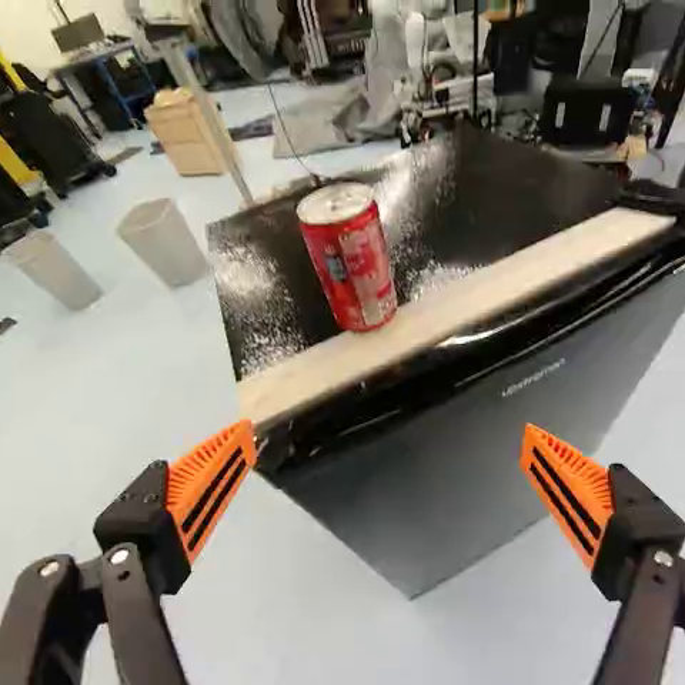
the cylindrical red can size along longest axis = 11.5 cm
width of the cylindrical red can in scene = 5.6 cm
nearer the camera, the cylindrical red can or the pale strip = The cylindrical red can
